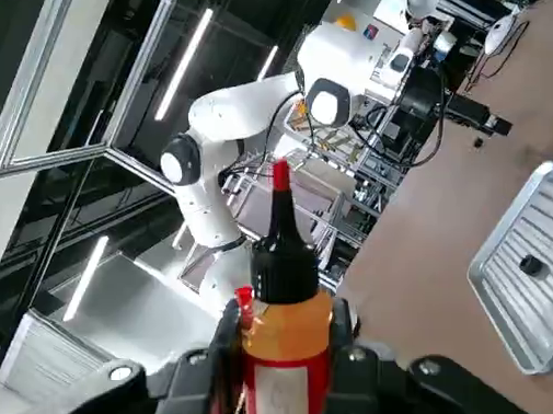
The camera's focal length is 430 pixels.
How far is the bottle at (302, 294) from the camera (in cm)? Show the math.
True size ≈ 2.3 cm
Edges: (254, 293), (329, 296)
Size in pixels = sqrt((329 - 254)^2 + (296 - 293)^2) = 75 px
Distance from the camera = focal length * true size / size in pixels = 430 * 2.3 / 75 = 13.2 cm
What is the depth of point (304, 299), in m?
0.128
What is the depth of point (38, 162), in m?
1.410
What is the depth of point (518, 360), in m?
0.403
